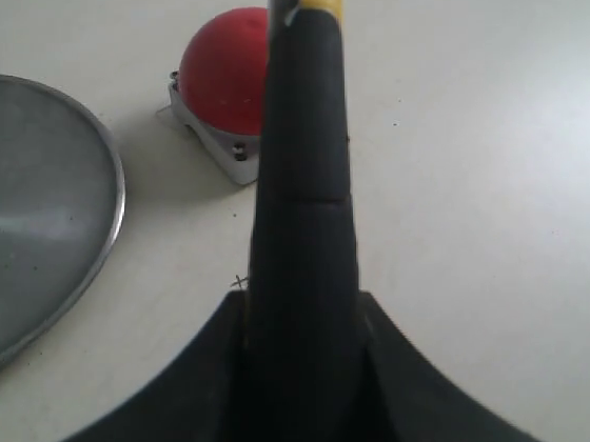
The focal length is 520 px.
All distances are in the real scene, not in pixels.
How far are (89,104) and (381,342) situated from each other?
0.320 m

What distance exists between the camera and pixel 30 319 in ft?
0.861

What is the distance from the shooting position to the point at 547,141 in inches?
14.45

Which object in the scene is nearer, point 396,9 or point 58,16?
point 58,16

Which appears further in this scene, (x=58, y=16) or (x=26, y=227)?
(x=58, y=16)

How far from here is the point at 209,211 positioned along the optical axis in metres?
0.315

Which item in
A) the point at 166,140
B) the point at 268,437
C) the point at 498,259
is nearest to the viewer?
the point at 268,437

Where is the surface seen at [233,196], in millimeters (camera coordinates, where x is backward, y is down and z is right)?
(-322, -15, -38)

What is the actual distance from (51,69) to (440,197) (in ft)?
0.928

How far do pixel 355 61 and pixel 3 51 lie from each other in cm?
25.6

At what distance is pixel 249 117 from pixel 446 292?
151 millimetres

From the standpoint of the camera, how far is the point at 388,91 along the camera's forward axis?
380 millimetres

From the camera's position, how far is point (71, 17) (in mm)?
393

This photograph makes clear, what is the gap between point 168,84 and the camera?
1.199 feet

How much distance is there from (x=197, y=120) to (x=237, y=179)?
44 millimetres

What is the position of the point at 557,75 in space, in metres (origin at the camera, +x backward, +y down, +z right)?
(-0.404, -0.115, 0.207)

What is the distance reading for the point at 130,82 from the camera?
364mm

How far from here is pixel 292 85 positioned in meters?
0.100

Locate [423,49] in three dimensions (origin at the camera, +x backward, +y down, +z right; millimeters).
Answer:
(-407, -137, 102)

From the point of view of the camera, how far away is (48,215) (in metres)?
0.299

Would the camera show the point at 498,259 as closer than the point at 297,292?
No

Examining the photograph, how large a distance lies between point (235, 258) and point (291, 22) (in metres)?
0.206

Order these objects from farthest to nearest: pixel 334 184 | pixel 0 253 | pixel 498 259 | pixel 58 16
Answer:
pixel 58 16 → pixel 498 259 → pixel 0 253 → pixel 334 184
